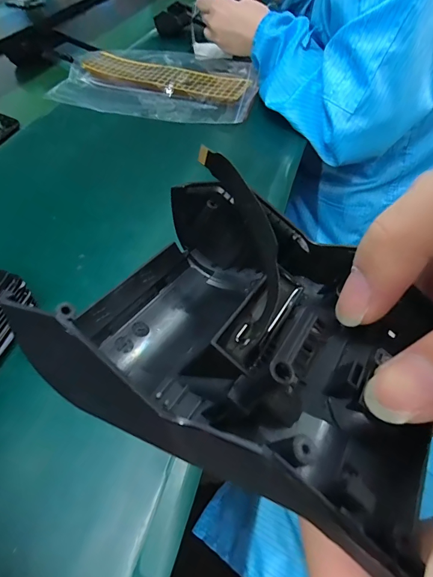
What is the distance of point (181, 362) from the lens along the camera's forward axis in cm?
10.6

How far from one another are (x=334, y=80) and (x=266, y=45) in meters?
0.126

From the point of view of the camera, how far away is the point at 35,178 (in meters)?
0.419

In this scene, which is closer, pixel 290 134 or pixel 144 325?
pixel 144 325

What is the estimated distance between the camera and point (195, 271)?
0.143 metres

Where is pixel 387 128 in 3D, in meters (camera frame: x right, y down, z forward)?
(0.208, -0.195, 0.433)

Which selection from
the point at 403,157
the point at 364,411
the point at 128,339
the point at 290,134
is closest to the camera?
the point at 364,411

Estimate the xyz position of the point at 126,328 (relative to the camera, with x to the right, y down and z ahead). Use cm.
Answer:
(-3.0, 1.3, 11.8)

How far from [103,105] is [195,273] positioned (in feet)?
1.569

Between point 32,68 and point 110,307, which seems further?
point 32,68

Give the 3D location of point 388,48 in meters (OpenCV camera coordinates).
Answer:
(0.178, -0.248, 0.369)

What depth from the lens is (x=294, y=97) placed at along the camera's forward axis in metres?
0.453

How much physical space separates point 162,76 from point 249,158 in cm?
22.3

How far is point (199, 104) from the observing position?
51.1 cm

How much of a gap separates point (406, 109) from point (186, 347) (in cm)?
45.9

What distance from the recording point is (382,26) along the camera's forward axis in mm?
365

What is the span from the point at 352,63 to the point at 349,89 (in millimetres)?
26

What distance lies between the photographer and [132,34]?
0.811m

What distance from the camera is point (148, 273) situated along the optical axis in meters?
0.130

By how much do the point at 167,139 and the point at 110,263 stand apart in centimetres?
23.2

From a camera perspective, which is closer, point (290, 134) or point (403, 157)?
point (290, 134)

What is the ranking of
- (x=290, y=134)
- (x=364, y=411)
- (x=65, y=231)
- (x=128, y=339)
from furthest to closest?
(x=290, y=134) > (x=65, y=231) > (x=128, y=339) > (x=364, y=411)

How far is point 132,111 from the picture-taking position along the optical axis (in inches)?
19.83
